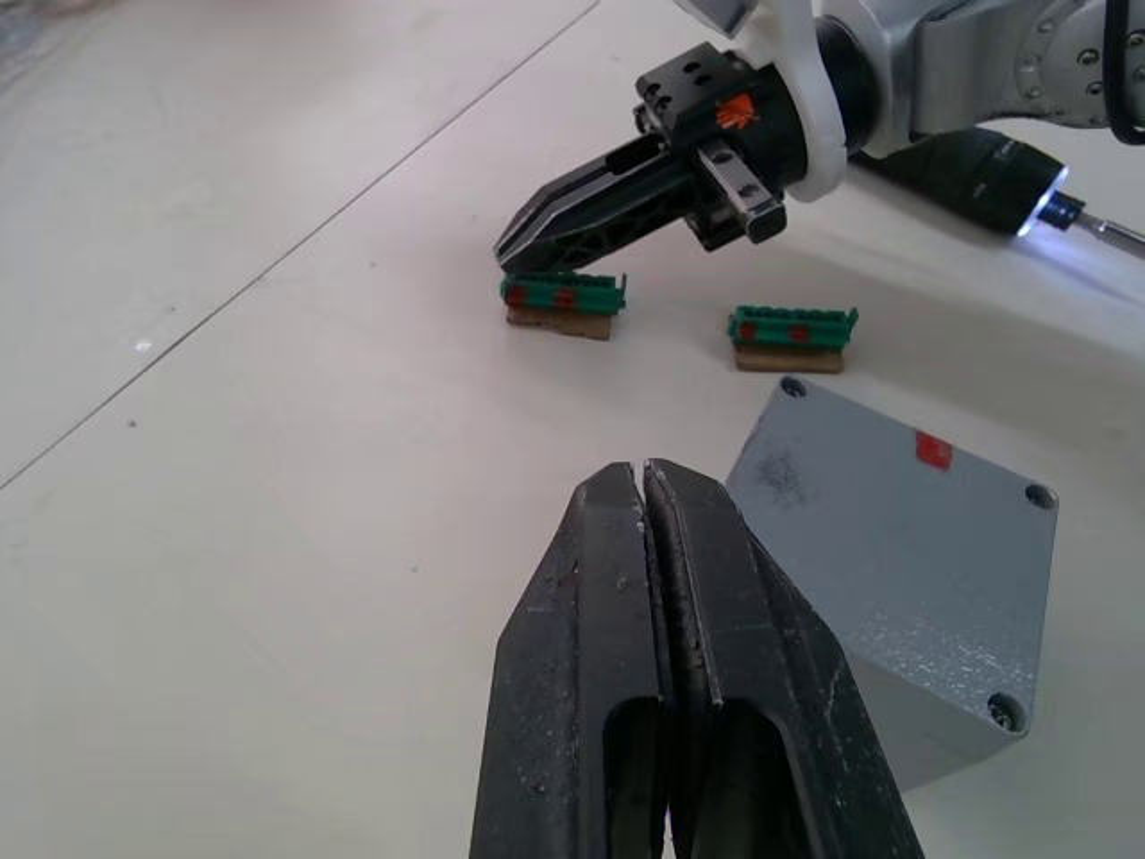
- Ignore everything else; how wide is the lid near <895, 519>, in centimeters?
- Approx. 7.6 centimeters.
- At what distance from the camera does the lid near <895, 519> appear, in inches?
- Approx. 6.7 inches.
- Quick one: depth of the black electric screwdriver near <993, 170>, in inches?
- Approx. 12.8 inches.
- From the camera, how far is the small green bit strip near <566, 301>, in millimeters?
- Approx. 272 millimeters.
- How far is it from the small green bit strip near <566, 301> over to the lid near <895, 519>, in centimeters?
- Approx. 14.8 centimeters.
